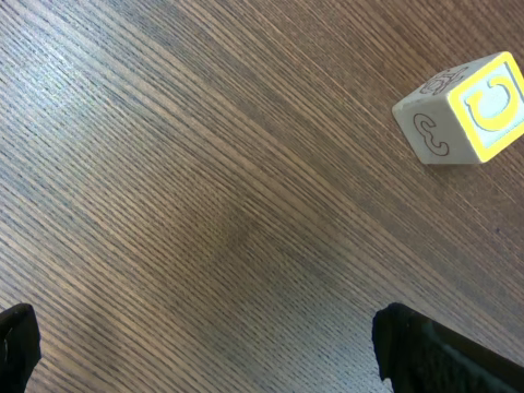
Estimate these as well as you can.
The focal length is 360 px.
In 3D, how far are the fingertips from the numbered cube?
11.8 centimeters
